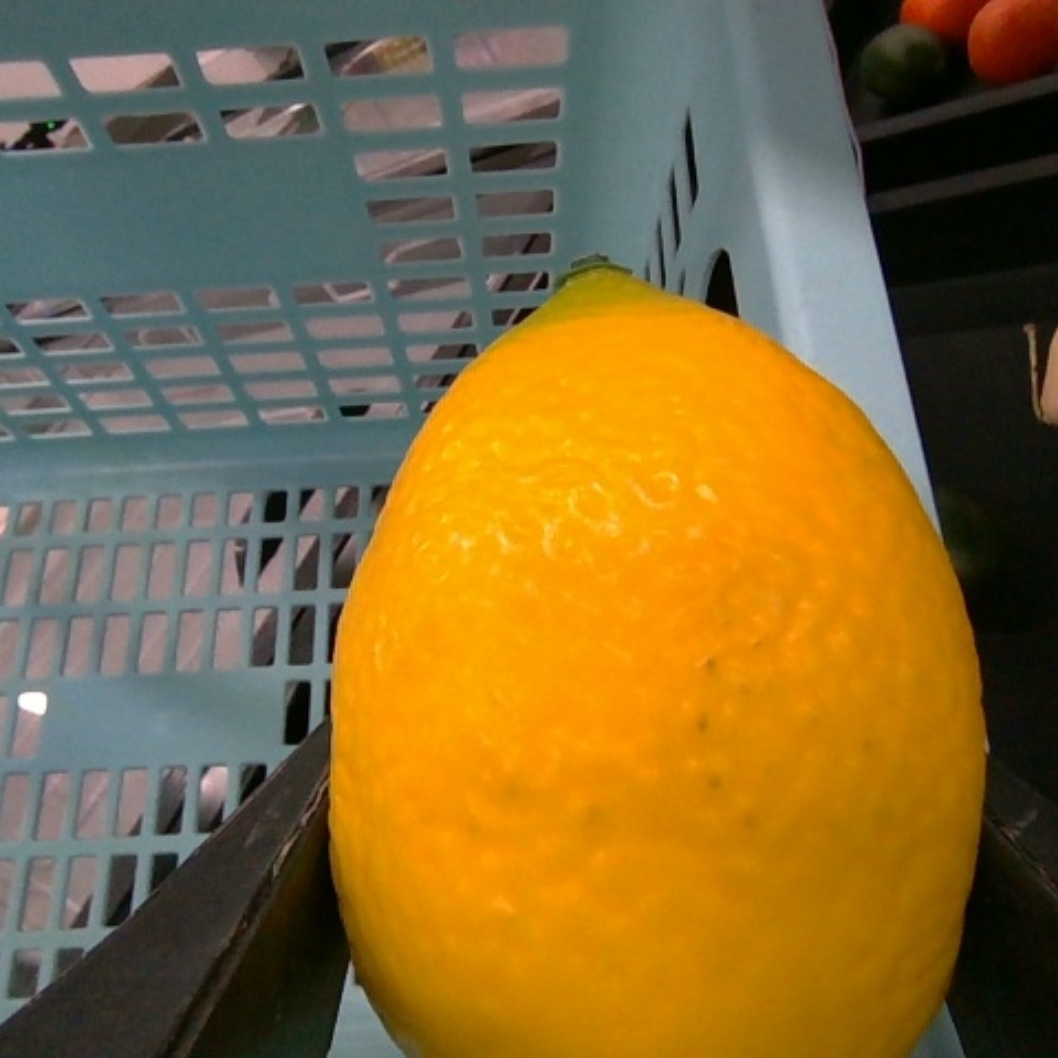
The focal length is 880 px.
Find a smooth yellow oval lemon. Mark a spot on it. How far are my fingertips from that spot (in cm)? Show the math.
Where the fingertips would meet: pixel (622, 736), depth ≈ 10.0 cm
Smooth yellow oval lemon: pixel (651, 682), depth ≈ 6.2 cm
Forward = object depth - fingertip depth = 6.2 - 10.0 = -3.8 cm
Right of the fingertips ≈ -0.1 cm
Down from the fingertips ≈ -1.2 cm
Straight-line distance = √(forward² + right² + down²) = √((-3.8)² + (-0.1)² + (-1.2)²) = 4.0 cm
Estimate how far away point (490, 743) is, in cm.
6.3
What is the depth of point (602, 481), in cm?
6.6
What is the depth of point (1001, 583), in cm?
47.4
